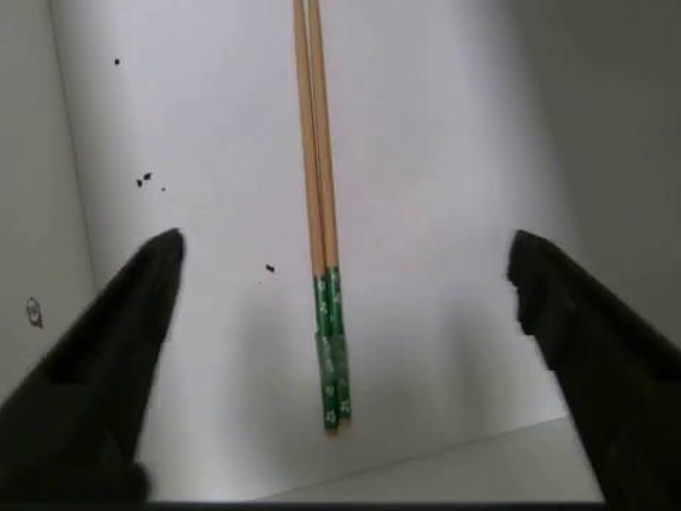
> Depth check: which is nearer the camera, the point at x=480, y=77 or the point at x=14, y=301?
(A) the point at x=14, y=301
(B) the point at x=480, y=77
(A) the point at x=14, y=301
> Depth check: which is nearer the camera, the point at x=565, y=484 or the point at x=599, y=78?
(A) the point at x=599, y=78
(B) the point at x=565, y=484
(B) the point at x=565, y=484
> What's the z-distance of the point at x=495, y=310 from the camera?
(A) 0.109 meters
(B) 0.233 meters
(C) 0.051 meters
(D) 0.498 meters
(B) 0.233 meters
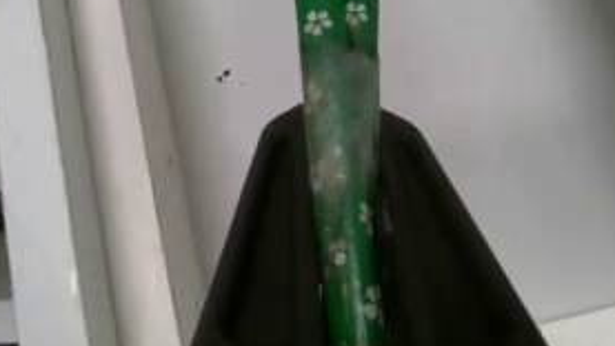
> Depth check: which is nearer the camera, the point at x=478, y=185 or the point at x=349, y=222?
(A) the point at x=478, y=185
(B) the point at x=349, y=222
(B) the point at x=349, y=222
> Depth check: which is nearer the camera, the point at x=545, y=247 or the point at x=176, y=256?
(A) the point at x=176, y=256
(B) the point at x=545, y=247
(A) the point at x=176, y=256
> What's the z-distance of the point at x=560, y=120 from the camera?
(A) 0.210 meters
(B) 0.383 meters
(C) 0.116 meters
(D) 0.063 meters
(B) 0.383 meters
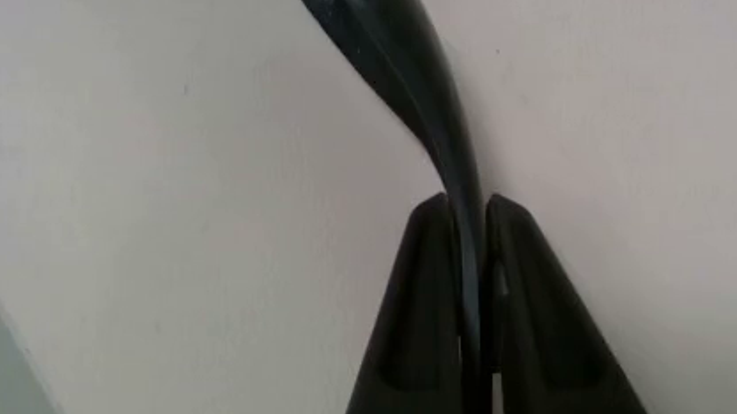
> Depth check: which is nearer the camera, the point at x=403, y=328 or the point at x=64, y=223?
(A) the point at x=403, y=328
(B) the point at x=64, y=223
(A) the point at x=403, y=328
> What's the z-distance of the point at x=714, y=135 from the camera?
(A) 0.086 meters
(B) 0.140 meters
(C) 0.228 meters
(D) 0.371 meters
(B) 0.140 meters
